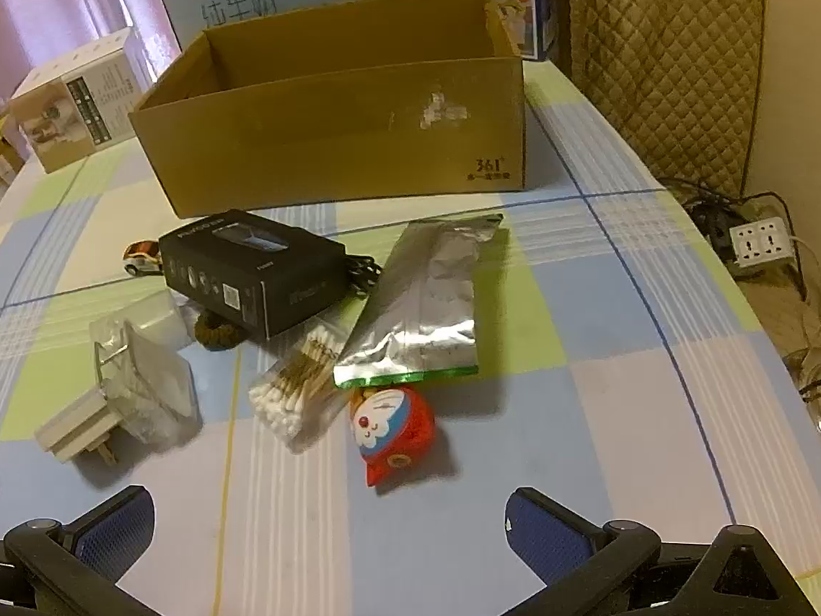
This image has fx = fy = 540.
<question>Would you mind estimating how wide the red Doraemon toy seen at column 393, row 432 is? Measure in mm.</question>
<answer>Roughly 42 mm.</answer>
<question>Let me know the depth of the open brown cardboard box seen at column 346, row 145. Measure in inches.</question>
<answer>Roughly 16.6 in.</answer>
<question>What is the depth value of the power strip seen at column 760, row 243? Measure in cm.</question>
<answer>Roughly 64.1 cm.</answer>
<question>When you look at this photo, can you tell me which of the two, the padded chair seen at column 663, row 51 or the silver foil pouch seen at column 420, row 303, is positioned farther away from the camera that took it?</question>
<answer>The padded chair.</answer>
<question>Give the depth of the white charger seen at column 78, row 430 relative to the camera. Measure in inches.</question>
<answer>Roughly 12.2 in.</answer>
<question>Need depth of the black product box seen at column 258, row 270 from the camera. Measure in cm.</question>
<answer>Roughly 33.9 cm.</answer>
